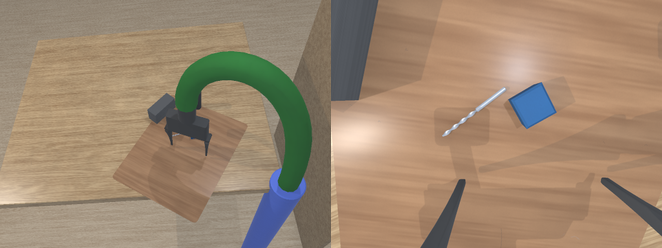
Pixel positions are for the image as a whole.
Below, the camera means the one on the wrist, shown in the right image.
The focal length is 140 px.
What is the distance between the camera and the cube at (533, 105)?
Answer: around 0.085 meters
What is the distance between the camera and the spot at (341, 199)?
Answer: around 0.118 meters
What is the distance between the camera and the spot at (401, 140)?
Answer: around 0.110 meters
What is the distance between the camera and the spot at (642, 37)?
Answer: around 0.098 meters
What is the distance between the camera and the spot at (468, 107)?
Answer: around 0.106 meters
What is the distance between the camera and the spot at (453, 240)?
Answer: around 0.128 meters
